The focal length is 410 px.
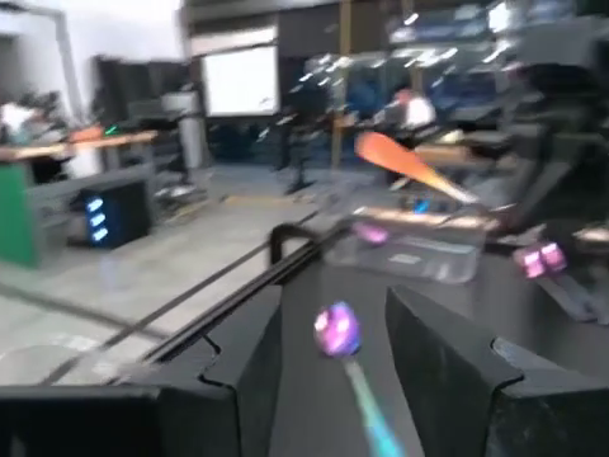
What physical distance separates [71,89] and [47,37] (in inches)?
17.60

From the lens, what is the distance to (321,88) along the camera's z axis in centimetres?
392.2

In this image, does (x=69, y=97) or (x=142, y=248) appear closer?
(x=142, y=248)

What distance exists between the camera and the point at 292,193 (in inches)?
167.67

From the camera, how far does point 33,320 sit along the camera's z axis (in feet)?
6.547

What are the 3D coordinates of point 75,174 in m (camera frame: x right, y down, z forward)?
(-1.638, -0.385, 2.898)

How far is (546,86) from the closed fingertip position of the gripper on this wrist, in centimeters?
28.1

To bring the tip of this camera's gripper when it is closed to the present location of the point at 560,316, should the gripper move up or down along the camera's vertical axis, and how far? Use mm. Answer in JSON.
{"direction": "down", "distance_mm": 81}

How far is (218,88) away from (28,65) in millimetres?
1759

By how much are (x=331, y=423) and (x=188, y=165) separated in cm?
436.3

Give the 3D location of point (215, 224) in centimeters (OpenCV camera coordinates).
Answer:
(-74.6, -3.6, 341.4)

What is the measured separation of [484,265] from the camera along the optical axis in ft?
2.023

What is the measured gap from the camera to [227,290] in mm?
2251

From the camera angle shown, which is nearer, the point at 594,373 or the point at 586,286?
the point at 594,373

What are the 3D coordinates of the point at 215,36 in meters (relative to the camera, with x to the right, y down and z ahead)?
(-0.974, -2.089, 4.451)

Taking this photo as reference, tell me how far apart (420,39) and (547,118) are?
3975 mm

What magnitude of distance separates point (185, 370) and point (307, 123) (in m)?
4.094

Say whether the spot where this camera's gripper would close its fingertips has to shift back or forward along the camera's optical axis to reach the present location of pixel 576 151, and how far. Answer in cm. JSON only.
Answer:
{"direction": "forward", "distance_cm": 16.8}

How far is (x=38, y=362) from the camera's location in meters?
0.245

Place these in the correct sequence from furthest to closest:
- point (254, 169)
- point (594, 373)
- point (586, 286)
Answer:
point (254, 169) > point (586, 286) > point (594, 373)

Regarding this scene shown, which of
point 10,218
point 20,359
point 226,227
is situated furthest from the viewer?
point 226,227

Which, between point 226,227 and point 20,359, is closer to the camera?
point 20,359

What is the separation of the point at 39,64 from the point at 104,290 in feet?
7.480

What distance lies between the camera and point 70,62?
3.487 metres

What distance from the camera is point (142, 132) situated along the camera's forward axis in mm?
3367

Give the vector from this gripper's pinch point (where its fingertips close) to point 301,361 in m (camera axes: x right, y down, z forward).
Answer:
(-0.011, 0.112, 0.298)

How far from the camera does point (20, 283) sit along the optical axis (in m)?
2.406
